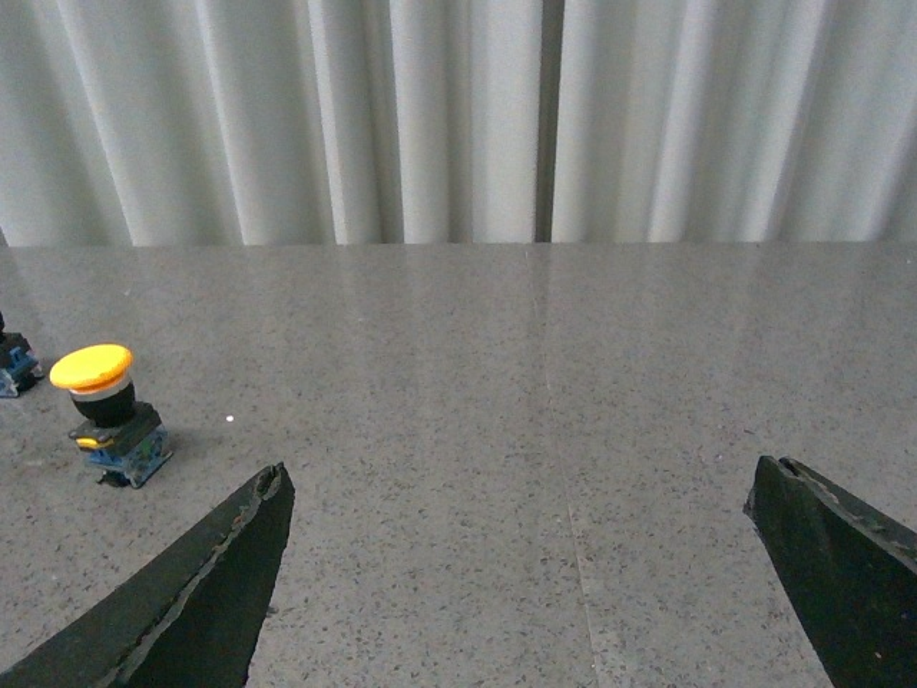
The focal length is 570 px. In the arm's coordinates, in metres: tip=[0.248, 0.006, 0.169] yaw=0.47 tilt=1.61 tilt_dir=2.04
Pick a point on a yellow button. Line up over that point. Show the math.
Yellow button: at (105, 416)
Going straight down, the gripper lands: below the picture
Gap right in the picture ≈ -0.205 m
Gap up in the picture ≈ 0.176 m
Picture right, in the arm's axes = (cos(yaw), sin(yaw)) = (cos(0.47), sin(0.47)) = (0.892, 0.453)
Picture up, in the arm's axes = (-sin(yaw), cos(yaw)) = (-0.453, 0.892)
Move = gap right * picture right + gap up * picture up = -0.205 * (0.892, 0.453) + 0.176 * (-0.453, 0.892) = (-0.263, 0.064) m
Target = tip + move = (0.248, 0.006) + (-0.263, 0.064) = (-0.015, 0.070) m
Length of the move = sqrt((-0.263)^2 + 0.064^2) = 0.271 m
Lined up before moving (within 0.02 m)? 0.271 >= 0.02, so no
